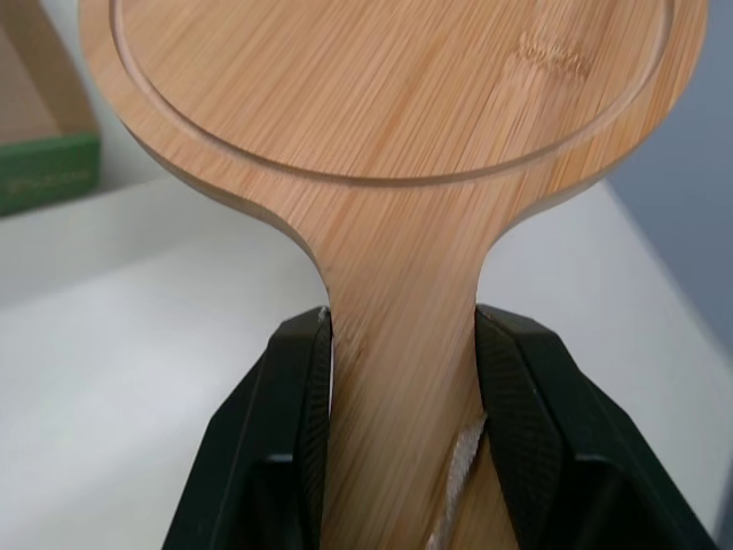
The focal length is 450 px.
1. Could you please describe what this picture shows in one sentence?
A black two-fingered gripper holds the handle of a round wooden paddle-shaped board with a groove around its edge, above a white surface with a brown and green box in the background.
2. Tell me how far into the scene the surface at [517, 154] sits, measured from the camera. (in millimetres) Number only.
114
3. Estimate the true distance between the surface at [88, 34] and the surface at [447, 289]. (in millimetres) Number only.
123
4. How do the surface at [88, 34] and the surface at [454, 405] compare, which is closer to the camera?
surface at [454, 405]
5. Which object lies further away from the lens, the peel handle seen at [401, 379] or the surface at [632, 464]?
peel handle seen at [401, 379]
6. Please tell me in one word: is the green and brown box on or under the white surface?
On
